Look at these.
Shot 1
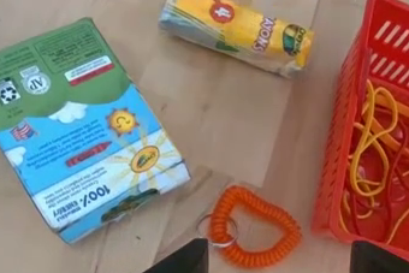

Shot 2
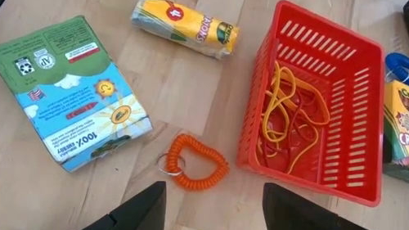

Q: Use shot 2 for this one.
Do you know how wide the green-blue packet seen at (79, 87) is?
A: 72 millimeters
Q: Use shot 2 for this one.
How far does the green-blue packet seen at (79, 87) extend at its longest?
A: 103 millimeters
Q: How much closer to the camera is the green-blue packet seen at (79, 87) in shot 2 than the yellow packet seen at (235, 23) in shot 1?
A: 44 millimeters
